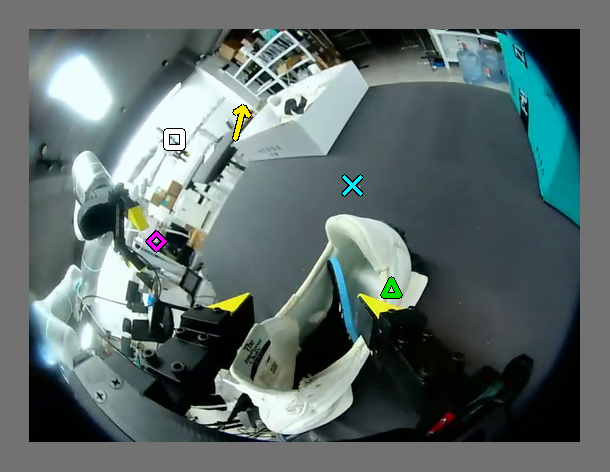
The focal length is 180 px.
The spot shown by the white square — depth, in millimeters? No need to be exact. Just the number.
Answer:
1029
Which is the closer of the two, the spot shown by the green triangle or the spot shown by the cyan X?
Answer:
spot shown by the green triangle
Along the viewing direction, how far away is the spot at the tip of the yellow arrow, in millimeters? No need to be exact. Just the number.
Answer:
3805
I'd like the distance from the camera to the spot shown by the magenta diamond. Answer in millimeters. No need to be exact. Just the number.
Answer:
3078
